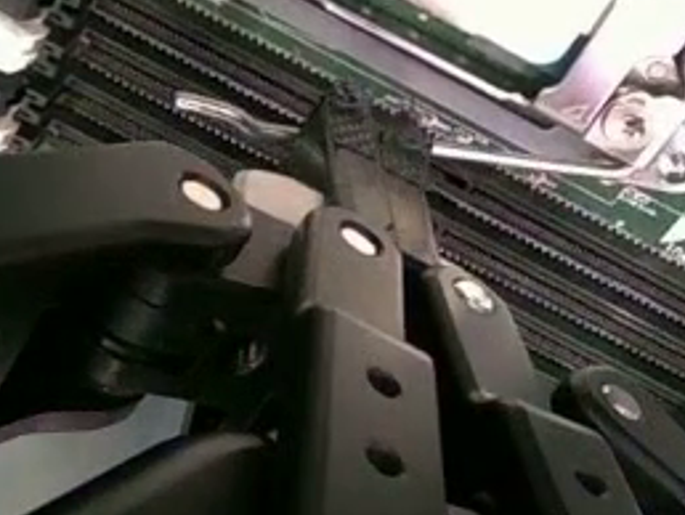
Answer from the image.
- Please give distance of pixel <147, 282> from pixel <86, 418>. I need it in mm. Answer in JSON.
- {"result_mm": 16}
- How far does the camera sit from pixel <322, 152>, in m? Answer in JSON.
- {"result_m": 0.144}
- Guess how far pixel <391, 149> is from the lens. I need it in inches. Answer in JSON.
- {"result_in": 6.0}
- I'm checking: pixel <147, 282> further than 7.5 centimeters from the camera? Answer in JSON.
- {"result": true}
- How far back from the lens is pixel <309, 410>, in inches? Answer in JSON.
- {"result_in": 3.3}
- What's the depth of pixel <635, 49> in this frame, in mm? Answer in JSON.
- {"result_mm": 160}
